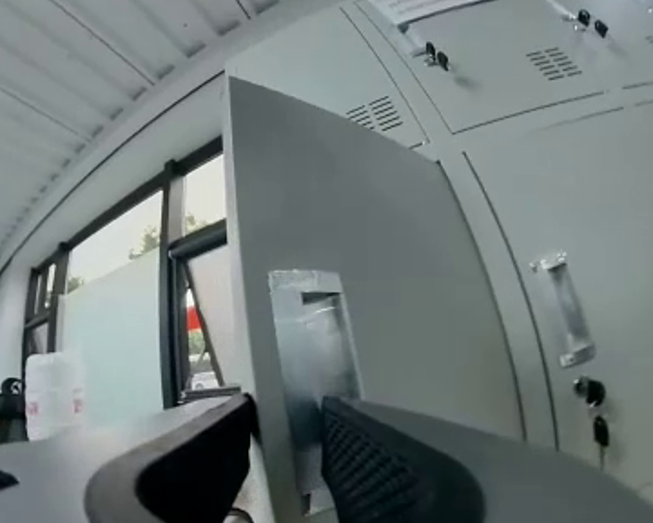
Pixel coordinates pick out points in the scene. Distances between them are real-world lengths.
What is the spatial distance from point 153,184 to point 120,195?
0.372 meters

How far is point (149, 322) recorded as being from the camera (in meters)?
1.437

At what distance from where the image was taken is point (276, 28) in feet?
3.836

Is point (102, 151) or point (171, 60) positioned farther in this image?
point (102, 151)

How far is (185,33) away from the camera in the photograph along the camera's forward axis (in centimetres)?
117.3

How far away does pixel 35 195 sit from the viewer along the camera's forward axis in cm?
173.4

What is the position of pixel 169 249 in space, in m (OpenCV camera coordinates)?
(-0.890, -0.072, 1.411)

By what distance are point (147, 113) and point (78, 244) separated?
1.683 meters

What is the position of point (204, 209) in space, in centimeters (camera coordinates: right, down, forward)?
(-74.8, -32.6, 157.5)

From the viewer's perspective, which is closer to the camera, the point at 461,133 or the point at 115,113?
the point at 461,133

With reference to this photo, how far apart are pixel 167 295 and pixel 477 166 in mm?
1474

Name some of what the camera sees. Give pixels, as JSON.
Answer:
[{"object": "recessed handle plate", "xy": [307, 331]}, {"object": "grey locker door", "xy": [334, 231]}]

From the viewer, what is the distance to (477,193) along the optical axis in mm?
295

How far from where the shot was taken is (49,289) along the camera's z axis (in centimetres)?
210.2

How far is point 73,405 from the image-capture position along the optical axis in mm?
790

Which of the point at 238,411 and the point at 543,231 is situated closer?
the point at 238,411

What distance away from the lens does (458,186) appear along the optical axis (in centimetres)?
30.3

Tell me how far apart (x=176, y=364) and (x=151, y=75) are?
5.695ft
